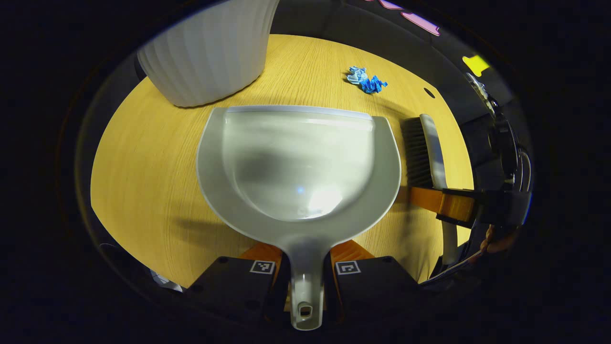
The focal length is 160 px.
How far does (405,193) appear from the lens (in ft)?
0.639

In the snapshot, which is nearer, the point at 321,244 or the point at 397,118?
the point at 321,244

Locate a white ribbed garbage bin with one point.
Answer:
[210, 48]

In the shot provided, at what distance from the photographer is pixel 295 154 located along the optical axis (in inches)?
6.52

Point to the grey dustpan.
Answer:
[299, 162]

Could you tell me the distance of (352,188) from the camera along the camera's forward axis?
165 mm

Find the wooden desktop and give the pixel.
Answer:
(143, 167)

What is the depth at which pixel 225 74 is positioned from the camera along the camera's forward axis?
130mm

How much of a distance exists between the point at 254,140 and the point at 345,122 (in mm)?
110

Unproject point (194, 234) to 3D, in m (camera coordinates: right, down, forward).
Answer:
(-0.132, 0.081, 0.134)

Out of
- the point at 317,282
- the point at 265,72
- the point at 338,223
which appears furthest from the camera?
the point at 265,72

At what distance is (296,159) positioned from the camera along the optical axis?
6.51 inches

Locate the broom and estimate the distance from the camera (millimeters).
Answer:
(425,150), 196 millimeters

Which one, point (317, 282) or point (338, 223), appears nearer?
point (317, 282)

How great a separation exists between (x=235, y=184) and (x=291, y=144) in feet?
0.262

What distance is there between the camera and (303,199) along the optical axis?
15.9 cm

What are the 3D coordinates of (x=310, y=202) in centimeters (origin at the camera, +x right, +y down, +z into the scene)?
(0.5, 3.3, 15.9)

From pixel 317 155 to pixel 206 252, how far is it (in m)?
0.188

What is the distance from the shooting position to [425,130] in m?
0.178

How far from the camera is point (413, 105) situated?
264 mm

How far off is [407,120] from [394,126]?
0.184ft
